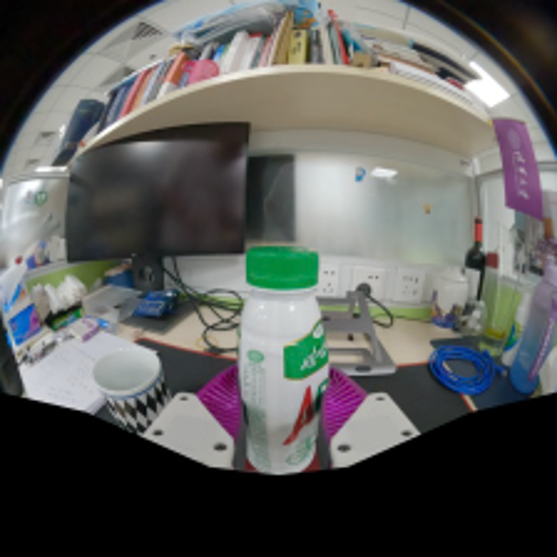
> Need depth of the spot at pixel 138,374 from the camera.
184 millimeters
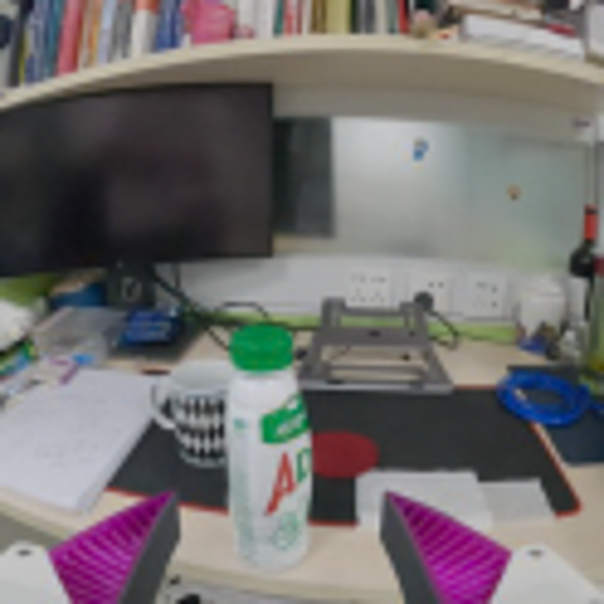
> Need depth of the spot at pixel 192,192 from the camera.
718 millimeters
